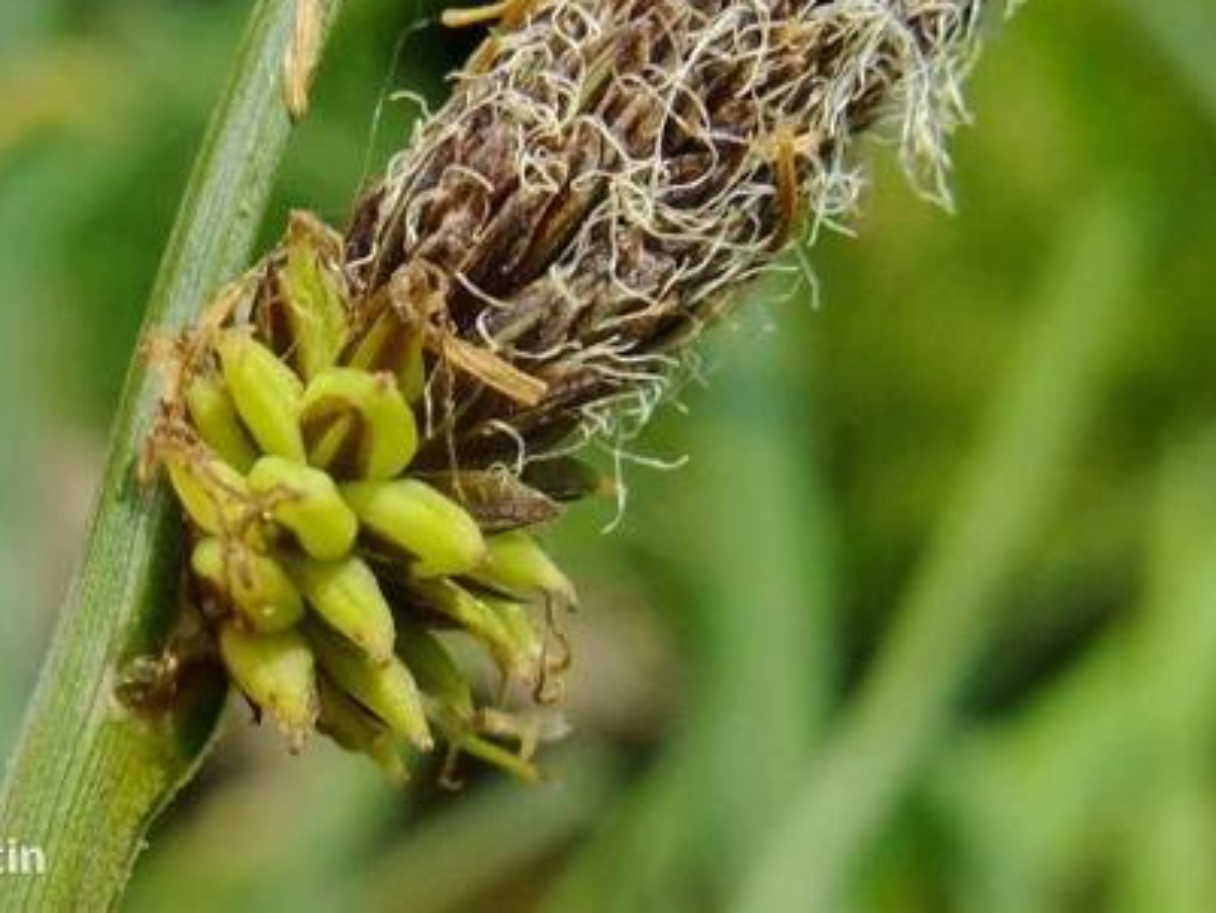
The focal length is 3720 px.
the yellow-green flower cluster at <353, 529> end-to-end length: 11 millimetres
the yellow-green flower cluster at <353, 529> grip opening: 6 millimetres
sensor-to-yellow-green flower cluster at <353, 529> distance: 73 millimetres
